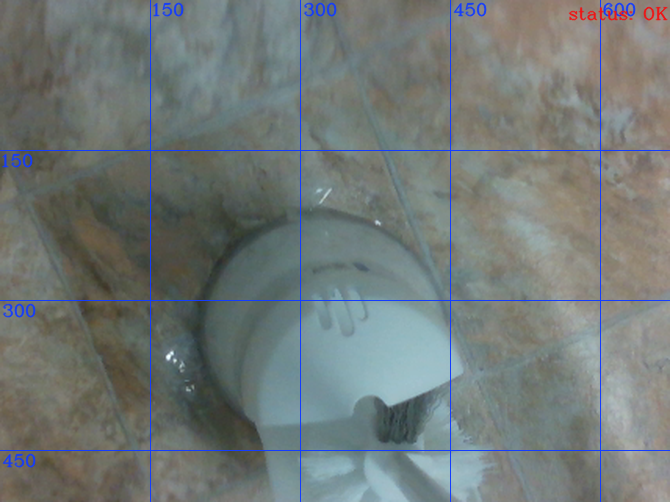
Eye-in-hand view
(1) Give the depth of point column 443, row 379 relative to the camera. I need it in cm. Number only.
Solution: 38.1
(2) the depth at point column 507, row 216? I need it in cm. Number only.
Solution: 55.1
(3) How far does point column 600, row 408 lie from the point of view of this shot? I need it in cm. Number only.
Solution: 56.6
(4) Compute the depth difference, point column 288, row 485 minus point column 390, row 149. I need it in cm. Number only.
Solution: -10.8
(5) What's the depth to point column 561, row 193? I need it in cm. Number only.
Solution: 55.2
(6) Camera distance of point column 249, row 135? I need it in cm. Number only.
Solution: 53.5
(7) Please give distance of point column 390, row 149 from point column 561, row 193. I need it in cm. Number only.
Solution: 10.2
